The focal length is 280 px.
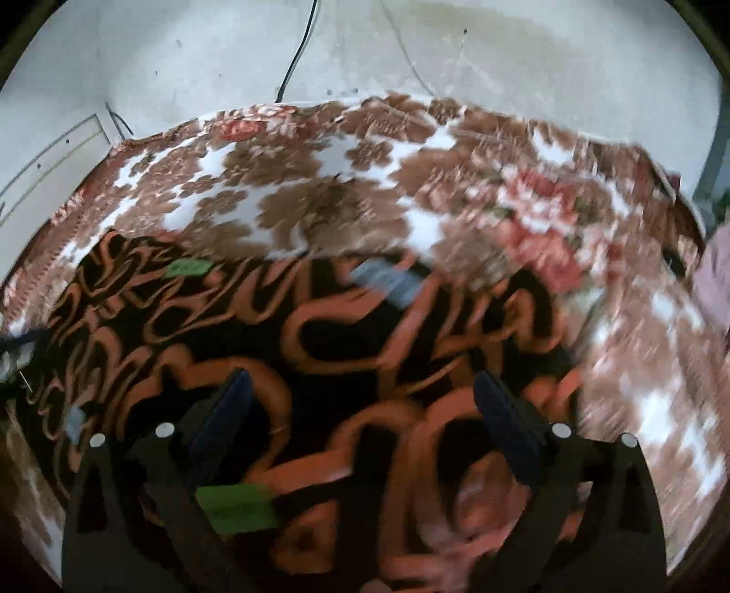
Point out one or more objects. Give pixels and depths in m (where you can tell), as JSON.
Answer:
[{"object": "dark cable", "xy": [297, 54]}, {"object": "grey tag", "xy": [387, 278], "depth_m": 0.196}, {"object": "small green tag", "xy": [187, 267], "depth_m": 0.228}]

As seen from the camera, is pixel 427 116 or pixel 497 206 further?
pixel 427 116

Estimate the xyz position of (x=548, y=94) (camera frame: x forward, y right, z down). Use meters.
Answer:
(0.430, 0.440, -0.483)

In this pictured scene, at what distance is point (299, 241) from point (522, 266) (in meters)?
0.28

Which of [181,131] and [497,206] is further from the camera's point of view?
[181,131]

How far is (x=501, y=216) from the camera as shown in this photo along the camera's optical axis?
1.222 ft

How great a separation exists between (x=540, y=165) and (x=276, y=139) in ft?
1.81

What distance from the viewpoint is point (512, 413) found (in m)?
0.08

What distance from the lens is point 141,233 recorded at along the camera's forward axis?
35.9cm

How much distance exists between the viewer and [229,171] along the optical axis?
0.46 metres

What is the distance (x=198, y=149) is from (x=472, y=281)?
65.1 centimetres

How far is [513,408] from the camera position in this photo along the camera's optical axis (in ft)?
0.27

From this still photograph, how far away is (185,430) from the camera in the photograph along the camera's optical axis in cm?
6.6

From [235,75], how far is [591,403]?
97.1cm

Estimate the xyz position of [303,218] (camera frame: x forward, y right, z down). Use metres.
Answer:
(0.364, -0.083, -0.104)

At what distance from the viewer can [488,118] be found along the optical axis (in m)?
0.47

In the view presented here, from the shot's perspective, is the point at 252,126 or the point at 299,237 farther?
the point at 252,126

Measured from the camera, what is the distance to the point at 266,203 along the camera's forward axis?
1.279ft
